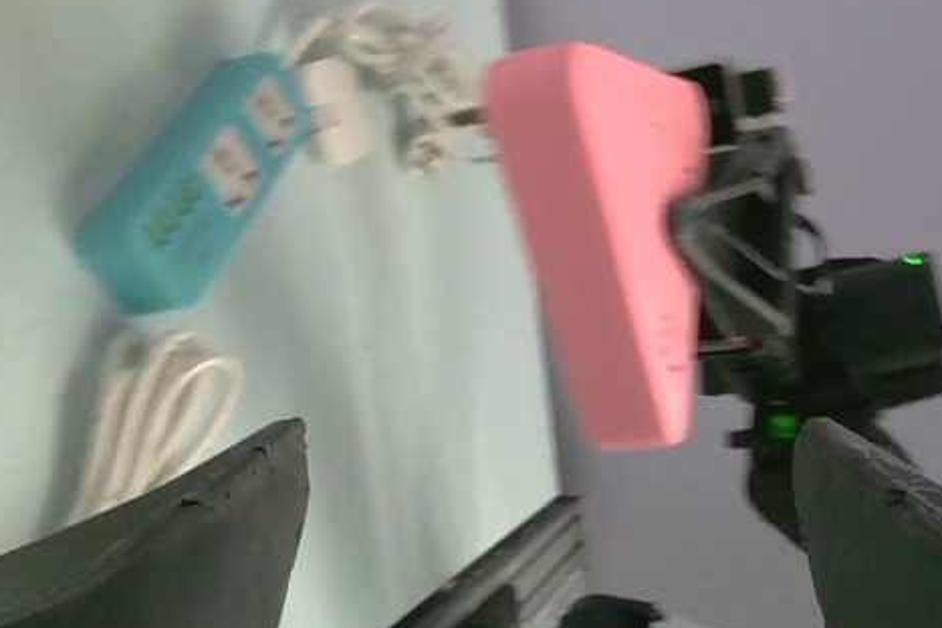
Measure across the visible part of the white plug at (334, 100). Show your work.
Actual span ≈ 6.7 cm
Edge pixels: (328, 57), (343, 165)
Apparent span = √((343 - 328)² + (165 - 57)²) = 109 px
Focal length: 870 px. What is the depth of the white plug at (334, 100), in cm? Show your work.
Distance = focal length · actual span / apparent span = 870 · 6.7 / 109 = 53.5 cm
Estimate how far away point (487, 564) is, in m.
0.73
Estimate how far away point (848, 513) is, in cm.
12.0
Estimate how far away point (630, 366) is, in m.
0.28
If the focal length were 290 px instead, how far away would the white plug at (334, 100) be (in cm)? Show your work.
Distance = focal length · actual span / apparent span = 290 · 6.7 / 109 = 17.8 cm
